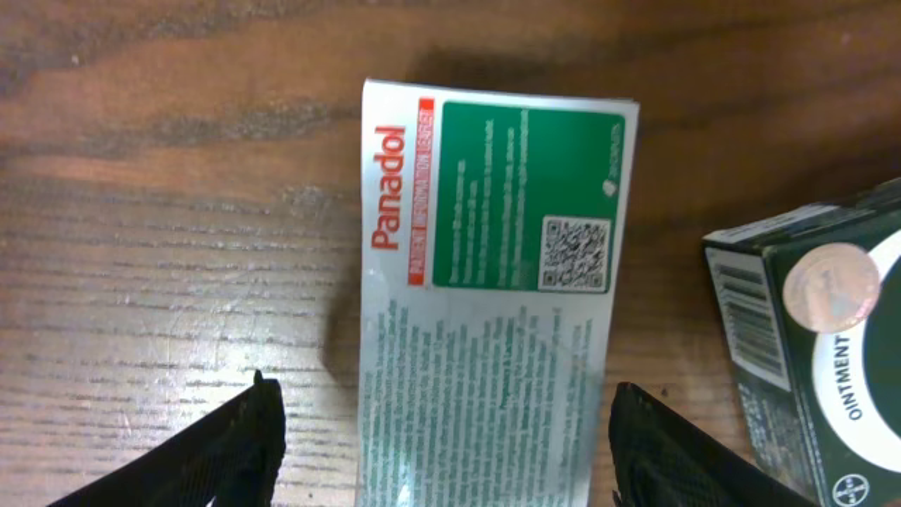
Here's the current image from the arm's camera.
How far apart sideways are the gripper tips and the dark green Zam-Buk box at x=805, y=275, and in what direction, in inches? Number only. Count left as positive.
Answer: -2.8
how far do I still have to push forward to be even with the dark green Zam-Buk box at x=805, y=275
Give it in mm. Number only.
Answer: 8
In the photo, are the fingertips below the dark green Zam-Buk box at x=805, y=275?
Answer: yes
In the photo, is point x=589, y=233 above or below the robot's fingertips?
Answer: above
